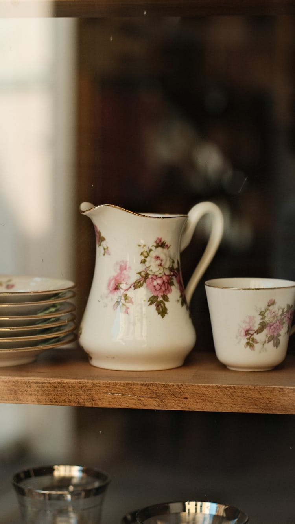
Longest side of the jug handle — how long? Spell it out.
ten centimetres
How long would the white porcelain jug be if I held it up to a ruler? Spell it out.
fifteen centimetres
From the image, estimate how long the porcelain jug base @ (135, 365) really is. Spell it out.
nine centimetres
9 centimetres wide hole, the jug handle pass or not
yes
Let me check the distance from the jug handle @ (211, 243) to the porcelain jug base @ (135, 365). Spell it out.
fourteen centimetres
